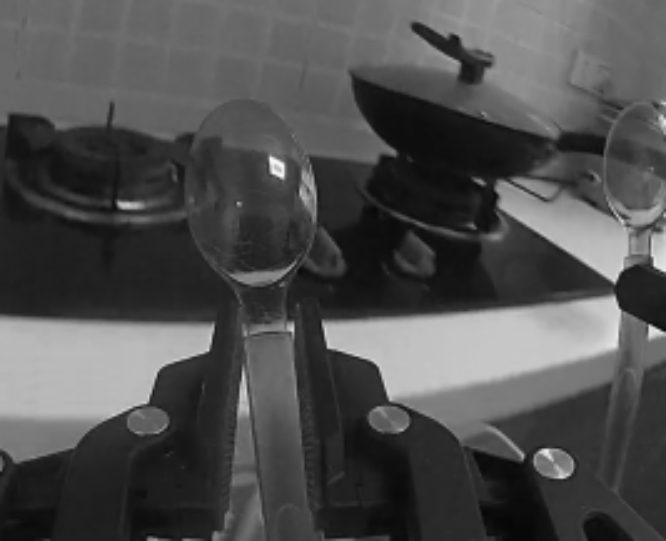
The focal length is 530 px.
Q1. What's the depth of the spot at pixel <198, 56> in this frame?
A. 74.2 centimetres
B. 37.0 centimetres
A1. A

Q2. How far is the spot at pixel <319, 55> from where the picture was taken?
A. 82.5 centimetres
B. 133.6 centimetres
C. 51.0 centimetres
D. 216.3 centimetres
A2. A

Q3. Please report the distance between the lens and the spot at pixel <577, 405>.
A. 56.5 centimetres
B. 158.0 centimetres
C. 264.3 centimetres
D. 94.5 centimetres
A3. A

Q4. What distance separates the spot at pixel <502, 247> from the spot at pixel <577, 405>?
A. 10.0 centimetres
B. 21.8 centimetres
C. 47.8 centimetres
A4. B

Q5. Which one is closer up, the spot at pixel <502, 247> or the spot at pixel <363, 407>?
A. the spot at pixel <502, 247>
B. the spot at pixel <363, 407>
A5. B

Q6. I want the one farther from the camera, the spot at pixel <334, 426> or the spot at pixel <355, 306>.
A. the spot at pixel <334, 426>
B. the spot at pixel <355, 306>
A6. B

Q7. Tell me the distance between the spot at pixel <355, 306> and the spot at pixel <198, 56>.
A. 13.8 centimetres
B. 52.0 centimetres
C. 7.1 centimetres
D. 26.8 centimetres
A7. B

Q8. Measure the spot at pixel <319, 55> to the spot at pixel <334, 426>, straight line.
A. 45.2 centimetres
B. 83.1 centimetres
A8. B

